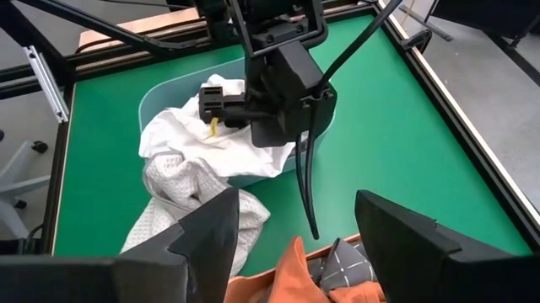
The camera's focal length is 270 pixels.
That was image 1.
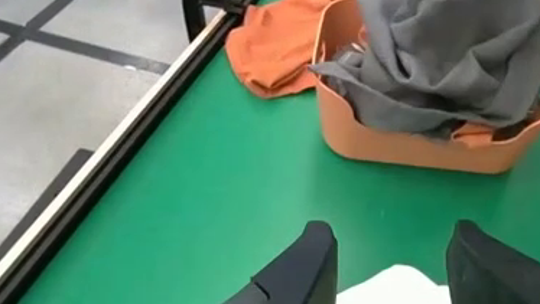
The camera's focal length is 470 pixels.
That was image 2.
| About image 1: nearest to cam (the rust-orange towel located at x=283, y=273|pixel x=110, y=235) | The rust-orange towel located at x=283, y=273 |
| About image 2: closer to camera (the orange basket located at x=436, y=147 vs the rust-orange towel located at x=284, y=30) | The orange basket |
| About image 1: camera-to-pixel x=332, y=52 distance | 24.8 inches |
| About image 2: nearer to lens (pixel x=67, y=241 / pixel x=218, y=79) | Pixel x=67, y=241 |
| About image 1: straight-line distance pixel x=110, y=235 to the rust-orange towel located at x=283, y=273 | 12.6 inches |
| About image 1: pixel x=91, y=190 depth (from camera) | 19.4 inches |
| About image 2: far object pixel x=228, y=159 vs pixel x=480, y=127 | Pixel x=228, y=159 |
